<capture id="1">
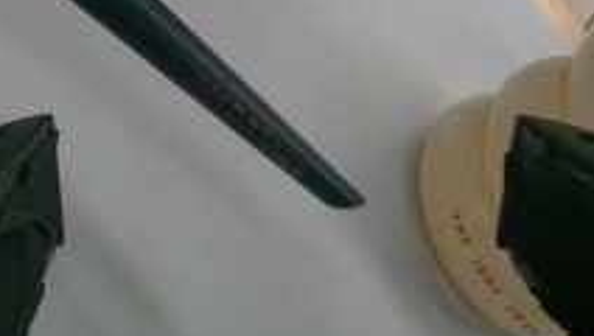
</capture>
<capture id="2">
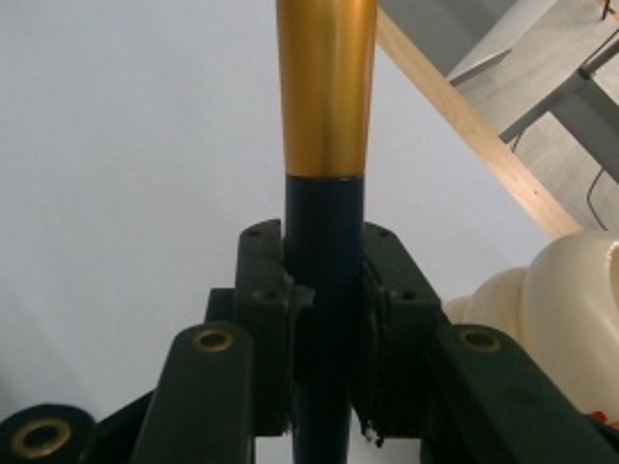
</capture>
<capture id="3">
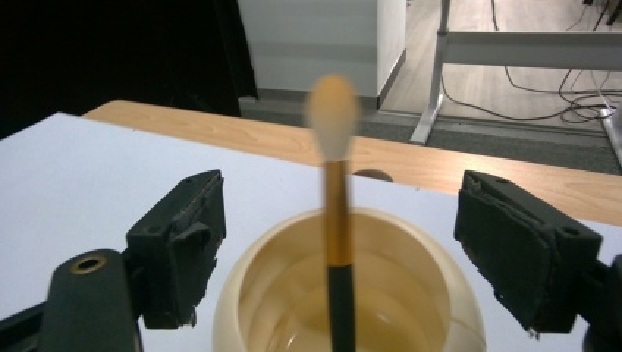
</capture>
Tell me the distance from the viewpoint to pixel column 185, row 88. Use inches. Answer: 58.3 inches
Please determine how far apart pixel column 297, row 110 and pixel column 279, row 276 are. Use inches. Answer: 67.8 inches
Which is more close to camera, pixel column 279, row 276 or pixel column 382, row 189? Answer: pixel column 279, row 276
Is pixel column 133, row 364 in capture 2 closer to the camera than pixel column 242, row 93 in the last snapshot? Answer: yes
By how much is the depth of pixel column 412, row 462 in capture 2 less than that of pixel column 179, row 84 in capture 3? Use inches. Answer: 49.0 inches
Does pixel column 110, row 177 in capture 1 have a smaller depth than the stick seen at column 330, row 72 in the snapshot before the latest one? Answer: no
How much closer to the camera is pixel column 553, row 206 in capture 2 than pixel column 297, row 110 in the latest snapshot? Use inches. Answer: 53.7 inches
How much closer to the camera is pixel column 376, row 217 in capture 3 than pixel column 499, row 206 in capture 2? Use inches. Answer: 8.9 inches
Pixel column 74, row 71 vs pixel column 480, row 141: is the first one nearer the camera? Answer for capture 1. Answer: yes
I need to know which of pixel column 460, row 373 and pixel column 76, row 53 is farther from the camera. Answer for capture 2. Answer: pixel column 76, row 53
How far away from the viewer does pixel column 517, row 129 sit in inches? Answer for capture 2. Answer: 65.8 inches
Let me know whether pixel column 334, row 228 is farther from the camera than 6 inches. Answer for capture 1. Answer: yes
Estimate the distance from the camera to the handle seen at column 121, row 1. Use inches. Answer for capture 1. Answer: 4.3 inches
